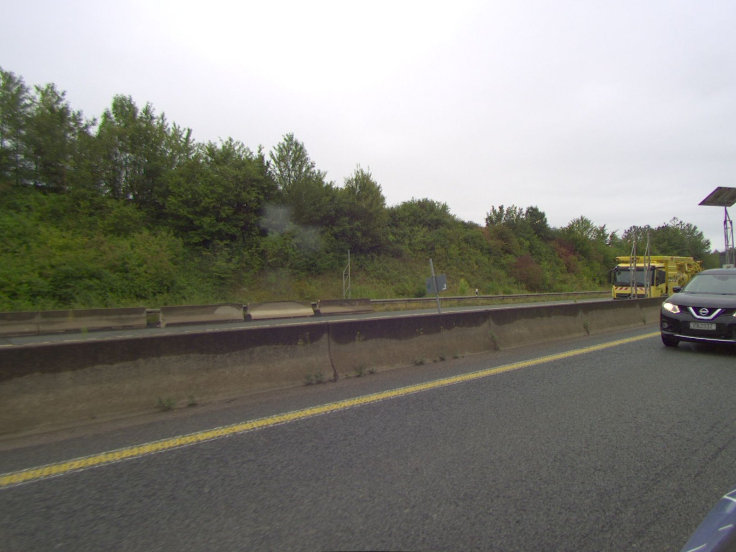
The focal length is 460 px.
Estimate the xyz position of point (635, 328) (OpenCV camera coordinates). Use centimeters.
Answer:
(746, 140, 1272)

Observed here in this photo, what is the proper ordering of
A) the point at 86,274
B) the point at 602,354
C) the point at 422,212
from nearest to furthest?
1. the point at 602,354
2. the point at 86,274
3. the point at 422,212

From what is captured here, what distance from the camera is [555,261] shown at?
6074 centimetres

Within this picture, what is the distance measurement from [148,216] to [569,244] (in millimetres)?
54786

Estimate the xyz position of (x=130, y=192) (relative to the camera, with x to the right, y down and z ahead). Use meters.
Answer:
(-17.21, -5.79, 33.21)

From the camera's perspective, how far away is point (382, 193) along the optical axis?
42.1 m

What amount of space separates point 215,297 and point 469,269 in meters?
27.9

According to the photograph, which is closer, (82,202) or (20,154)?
(20,154)

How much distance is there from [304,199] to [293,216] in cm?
172

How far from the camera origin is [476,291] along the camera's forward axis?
4388cm

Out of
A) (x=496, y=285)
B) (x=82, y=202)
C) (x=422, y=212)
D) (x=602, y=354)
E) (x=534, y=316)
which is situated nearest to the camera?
(x=602, y=354)

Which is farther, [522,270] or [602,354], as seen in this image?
[522,270]

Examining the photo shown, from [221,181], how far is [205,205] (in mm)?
2148

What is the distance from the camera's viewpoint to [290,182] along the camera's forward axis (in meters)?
36.9

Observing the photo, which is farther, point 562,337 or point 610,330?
point 610,330

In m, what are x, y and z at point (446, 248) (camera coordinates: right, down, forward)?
(8.51, -2.84, 49.03)

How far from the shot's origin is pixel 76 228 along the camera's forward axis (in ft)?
89.7

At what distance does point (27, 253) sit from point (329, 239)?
67.4ft

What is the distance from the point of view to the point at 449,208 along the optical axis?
5875 centimetres

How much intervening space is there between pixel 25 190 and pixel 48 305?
11189 mm

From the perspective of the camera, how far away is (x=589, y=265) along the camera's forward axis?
206 ft

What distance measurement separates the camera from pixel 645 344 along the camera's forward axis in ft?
31.8

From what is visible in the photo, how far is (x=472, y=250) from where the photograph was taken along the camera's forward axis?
50954mm
